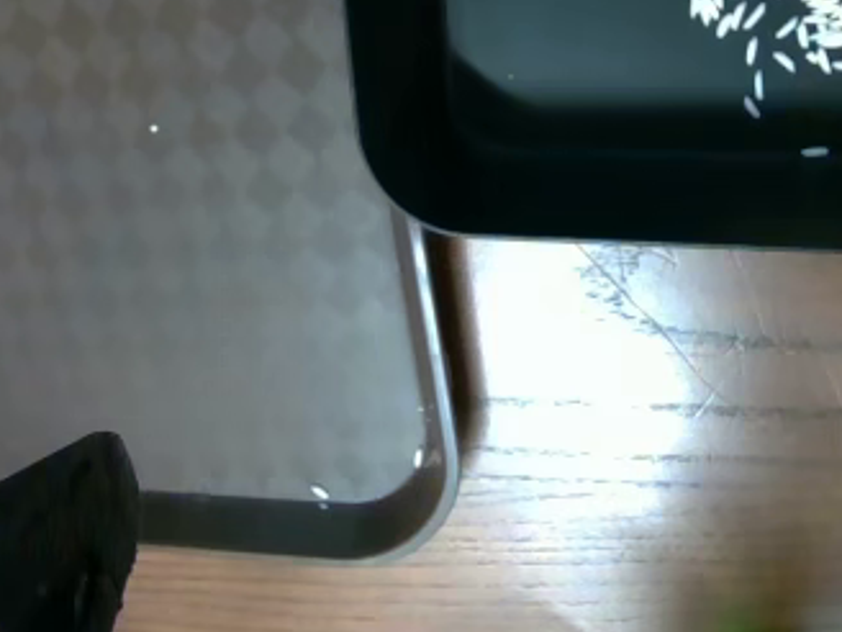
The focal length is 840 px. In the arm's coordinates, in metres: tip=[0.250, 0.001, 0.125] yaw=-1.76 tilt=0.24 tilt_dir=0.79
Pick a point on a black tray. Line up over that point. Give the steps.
Black tray: pixel (553, 122)
Where the gripper would land: (630, 200)
Gap right in the image ≈ -0.023 m
Gap up in the image ≈ 0.015 m
Image right, in the arm's axes = (cos(yaw), sin(yaw)) = (cos(-1.76), sin(-1.76)) = (-0.188, -0.982)
Image up, in the arm's axes = (-sin(yaw), cos(yaw)) = (0.982, -0.188)
Move = gap right × image right + gap up × image up = -0.023 × (-0.188, -0.982) + 0.015 × (0.982, -0.188) = (0.019, 0.020) m
Target = tip + move = (0.250, 0.001) + (0.019, 0.020) = (0.269, 0.021) m
Length of the move = √(0.019² + 0.020²) = 0.028 m
Lined up before moving (within 0.02 m)? 0.028 ≥ 0.02, so no
